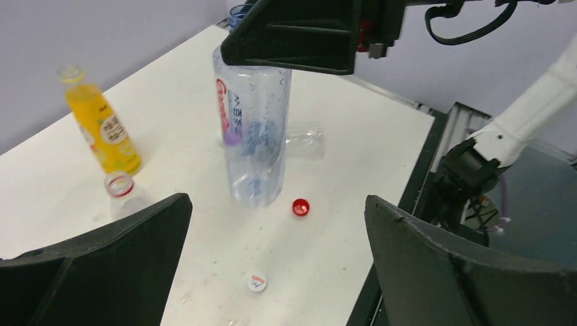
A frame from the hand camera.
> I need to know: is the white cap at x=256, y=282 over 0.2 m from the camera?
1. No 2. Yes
2. Yes
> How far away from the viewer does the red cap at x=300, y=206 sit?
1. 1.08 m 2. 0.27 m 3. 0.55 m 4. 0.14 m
3. 0.55 m
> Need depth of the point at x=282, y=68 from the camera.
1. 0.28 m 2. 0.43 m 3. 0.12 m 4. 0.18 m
4. 0.18 m
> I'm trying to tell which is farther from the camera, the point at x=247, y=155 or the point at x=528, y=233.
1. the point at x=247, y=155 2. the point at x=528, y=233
2. the point at x=528, y=233
